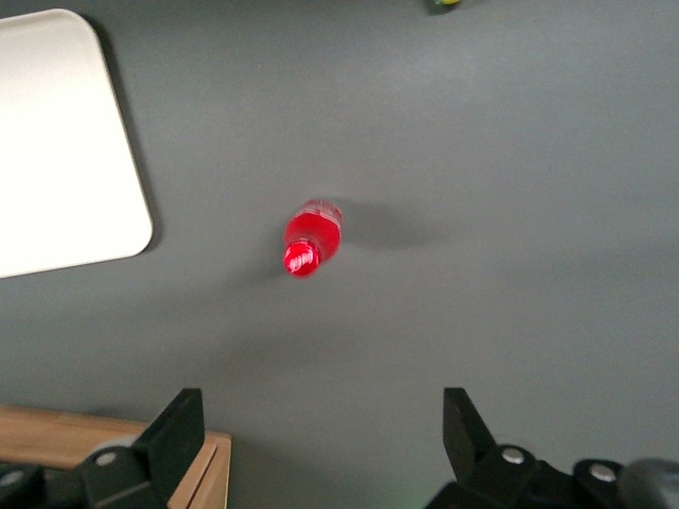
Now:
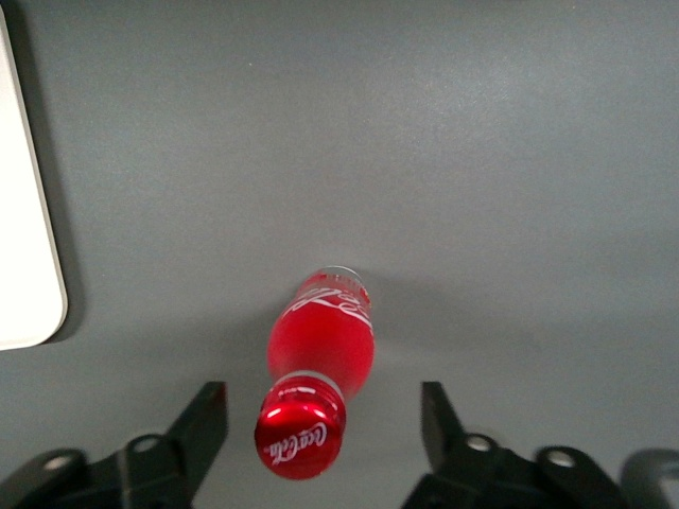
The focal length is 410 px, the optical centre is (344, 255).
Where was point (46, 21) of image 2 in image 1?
[124, 42]
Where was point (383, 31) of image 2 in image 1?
[345, 39]
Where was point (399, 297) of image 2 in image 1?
[362, 215]
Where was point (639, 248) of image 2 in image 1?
[516, 179]
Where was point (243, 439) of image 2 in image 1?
[268, 309]
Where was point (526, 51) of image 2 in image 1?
[440, 49]
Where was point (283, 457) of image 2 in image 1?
[295, 269]
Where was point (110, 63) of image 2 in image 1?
[168, 68]
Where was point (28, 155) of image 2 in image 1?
[120, 132]
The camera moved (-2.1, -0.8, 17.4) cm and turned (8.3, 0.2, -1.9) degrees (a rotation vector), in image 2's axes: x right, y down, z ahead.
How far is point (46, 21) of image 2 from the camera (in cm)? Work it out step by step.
Match in image 1: (124, 42)
Lens distortion: small
Corrected for the turn = (124, 42) rotated by (-8.3, -0.2, 1.9) degrees = (142, 106)
Parallax in x = 142 - 46 = 96 px
Pixels from centre = 142 - 344 = -202 px
Depth = (focal length * move right - pixels from centre * move ahead) / parallax = (410 * (-2.1) - (-202) * 17.4) / 96 = (-861 - (-3514.8)) / 96 = 2653.8 / 96 = 27.6 cm
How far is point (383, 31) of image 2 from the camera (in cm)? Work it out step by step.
Match in image 1: (345, 39)
Lens distortion: small
Corrected for the turn = (345, 39) rotated by (-8.3, -0.2, 1.9) degrees = (349, 110)
Parallax in y = 110 - 31 = 79 px
Pixels from centre = 110 - 255 = -145 px
Depth = (focal length * move down - pixels from centre * move ahead) / parallax = (410 * (-0.8) - (-145) * 17.4) / 79 = (-328 - (-2523)) / 79 = 2195 / 79 = 27.8 cm
